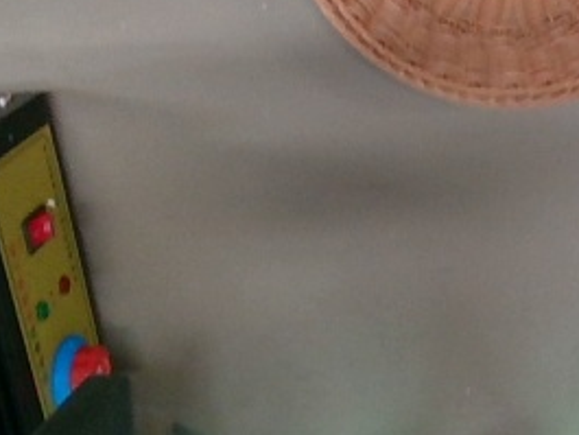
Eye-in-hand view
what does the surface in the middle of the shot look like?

plain, smooth grey surface

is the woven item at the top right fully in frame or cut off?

cut off by the frame

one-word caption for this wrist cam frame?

Tabletop

depth of the spot at column 514, row 20
In millimetres, please. A rough figure will do. Say it as you would aloud.

Five hundred sixty-two millimetres

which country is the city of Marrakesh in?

Marrakesh is in Morocco.

